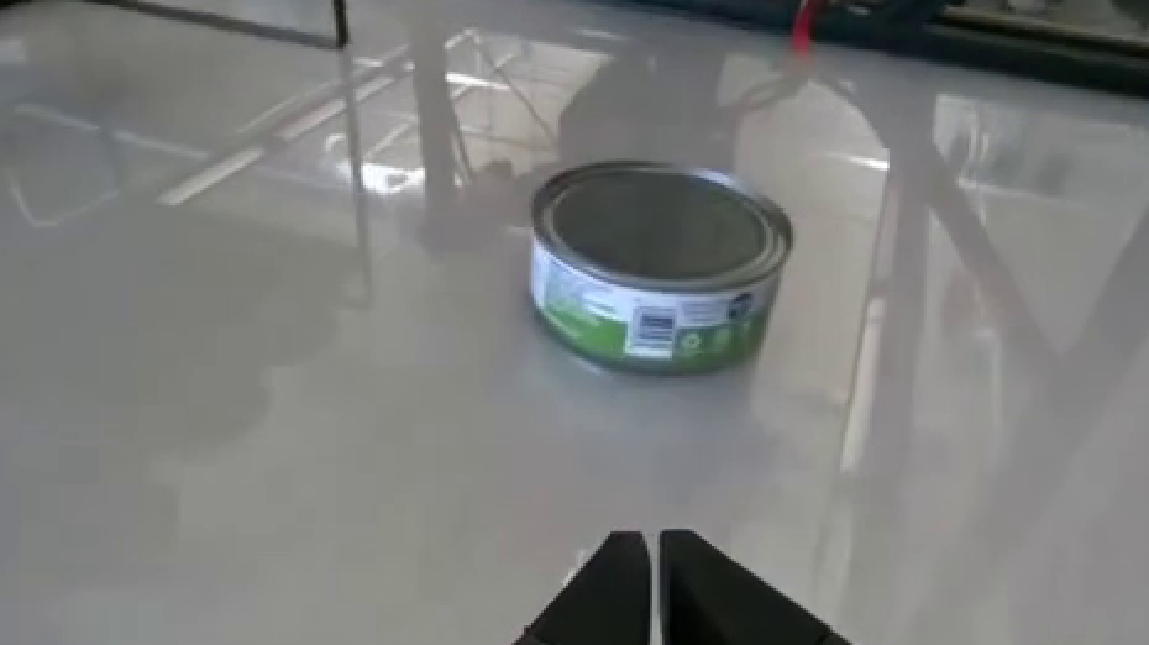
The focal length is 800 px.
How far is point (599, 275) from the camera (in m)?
0.239
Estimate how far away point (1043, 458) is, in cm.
24.2
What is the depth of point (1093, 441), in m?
0.250
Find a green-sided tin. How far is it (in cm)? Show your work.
Pixel: (663, 243)
Opposite edges: (535, 250), (777, 284)
Apparent size = √((777 − 535)² + (284 − 250)²) = 244 px
Physical size ≈ 7.7 cm
Distance from the camera = focal length × physical size ÷ apparent size = 800 × 7.7 ÷ 244 = 25.2 cm
